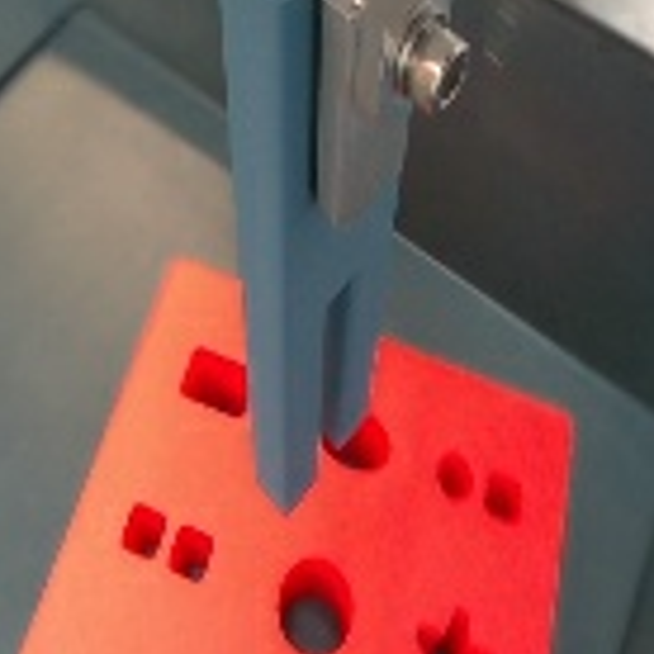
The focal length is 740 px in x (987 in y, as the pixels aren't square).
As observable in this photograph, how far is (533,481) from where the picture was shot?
1.271 ft

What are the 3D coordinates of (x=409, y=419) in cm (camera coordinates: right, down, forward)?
(4.3, 3.6, 39.4)

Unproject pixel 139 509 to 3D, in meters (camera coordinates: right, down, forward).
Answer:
(-0.094, 0.068, 0.367)

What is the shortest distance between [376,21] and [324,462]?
0.917 ft

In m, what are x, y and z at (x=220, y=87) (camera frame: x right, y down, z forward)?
(-0.077, -0.129, 0.522)

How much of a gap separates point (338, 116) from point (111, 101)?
440 millimetres

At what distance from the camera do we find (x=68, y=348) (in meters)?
0.449

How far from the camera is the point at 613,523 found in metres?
0.436

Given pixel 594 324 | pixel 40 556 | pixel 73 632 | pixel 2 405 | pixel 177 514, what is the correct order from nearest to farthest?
pixel 73 632 → pixel 177 514 → pixel 40 556 → pixel 2 405 → pixel 594 324

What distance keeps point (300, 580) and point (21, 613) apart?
0.150m

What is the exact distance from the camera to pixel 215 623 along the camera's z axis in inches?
13.61

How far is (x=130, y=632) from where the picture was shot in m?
0.341

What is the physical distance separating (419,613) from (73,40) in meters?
0.405

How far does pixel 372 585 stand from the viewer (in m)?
0.360

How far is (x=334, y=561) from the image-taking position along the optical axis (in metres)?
0.362

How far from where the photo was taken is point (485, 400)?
0.403 m

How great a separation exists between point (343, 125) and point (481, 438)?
28.4 cm

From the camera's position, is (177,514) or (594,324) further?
(594,324)

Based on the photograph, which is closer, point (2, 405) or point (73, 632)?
point (73, 632)

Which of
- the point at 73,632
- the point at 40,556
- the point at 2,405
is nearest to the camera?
the point at 73,632

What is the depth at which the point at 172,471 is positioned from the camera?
0.372 m

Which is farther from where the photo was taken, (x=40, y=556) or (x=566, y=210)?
(x=566, y=210)

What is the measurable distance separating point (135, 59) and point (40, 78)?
0.071 metres
